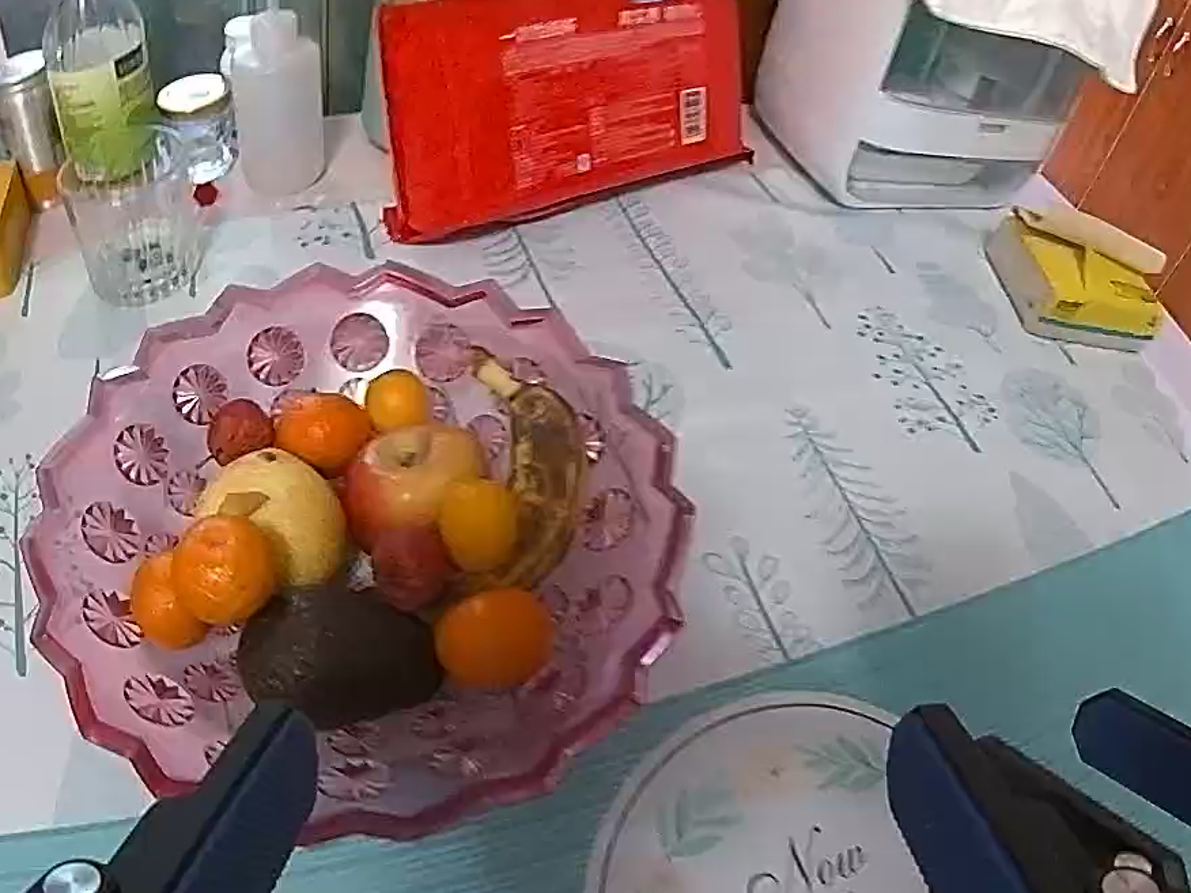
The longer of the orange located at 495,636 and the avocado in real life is the avocado.
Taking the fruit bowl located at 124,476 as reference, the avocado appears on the right side in the photo.
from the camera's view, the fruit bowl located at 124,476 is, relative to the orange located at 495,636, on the left.
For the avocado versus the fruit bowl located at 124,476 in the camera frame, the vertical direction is down.
